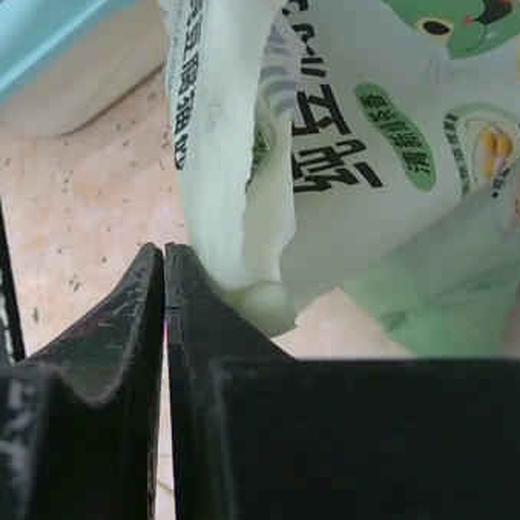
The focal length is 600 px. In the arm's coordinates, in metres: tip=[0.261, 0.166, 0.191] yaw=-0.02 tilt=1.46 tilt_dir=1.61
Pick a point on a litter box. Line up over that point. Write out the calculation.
Litter box: at (42, 25)
Spot straight below the gripper: (374, 397)
Error right in the image ≈ -0.148 m
Error up in the image ≈ 0.231 m
Image right, in the arm's axes = (cos(yaw), sin(yaw)) = (cos(-0.02), sin(-0.02)) = (1.000, -0.020)
Image up, in the arm's axes = (-sin(yaw), cos(yaw)) = (0.020, 1.000)
Move = error right · image right + error up · image up = -0.148 · (1.000, -0.020) + 0.231 · (0.020, 1.000) = (-0.143, 0.234) m
Target = tip + move = (0.261, 0.166) + (-0.143, 0.234) = (0.118, 0.400) m
Distance to move = √((-0.143)² + 0.234²) = 0.274 m
Lined up to begin with (within 0.02 m)? 0.274 ≥ 0.02, so no
